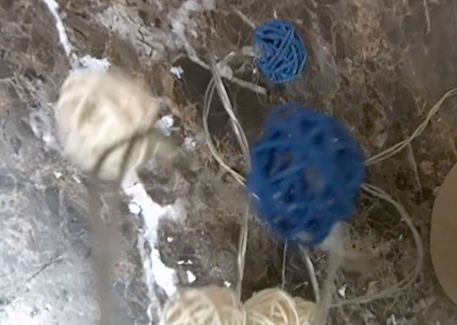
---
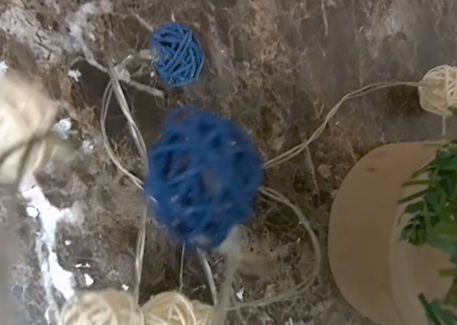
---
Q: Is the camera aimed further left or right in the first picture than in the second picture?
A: left
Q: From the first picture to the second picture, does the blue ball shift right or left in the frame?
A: left
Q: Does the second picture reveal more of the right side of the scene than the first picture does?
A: yes
